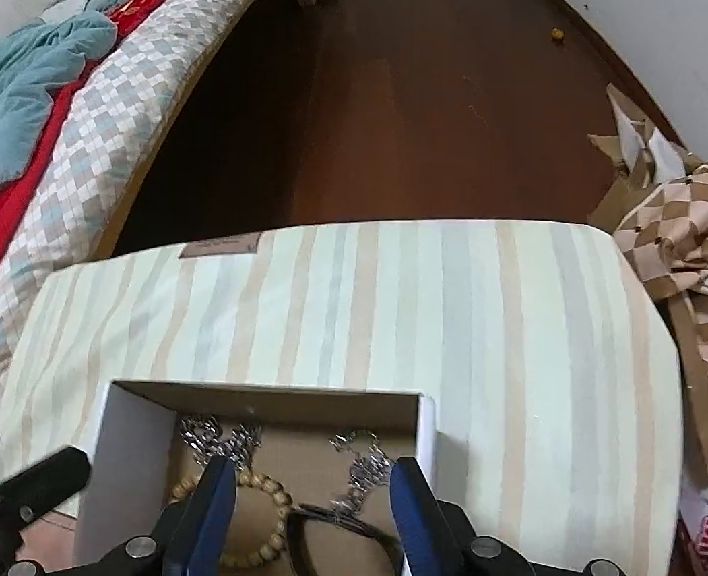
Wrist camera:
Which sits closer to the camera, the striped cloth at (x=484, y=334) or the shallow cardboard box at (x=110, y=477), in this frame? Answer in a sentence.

The shallow cardboard box sits closer.

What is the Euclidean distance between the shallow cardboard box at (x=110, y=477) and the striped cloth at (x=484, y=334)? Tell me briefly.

Around 0.229 m.

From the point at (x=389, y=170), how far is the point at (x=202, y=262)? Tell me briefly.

0.706 m or so.

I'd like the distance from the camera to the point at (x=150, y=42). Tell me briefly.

Looks like 0.646 m.

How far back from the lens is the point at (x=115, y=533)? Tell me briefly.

Roughly 0.175 m.

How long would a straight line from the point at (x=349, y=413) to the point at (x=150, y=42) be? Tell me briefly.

Close to 0.815 m.

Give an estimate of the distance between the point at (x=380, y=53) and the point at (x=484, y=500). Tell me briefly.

About 1.392 m, straight-line.

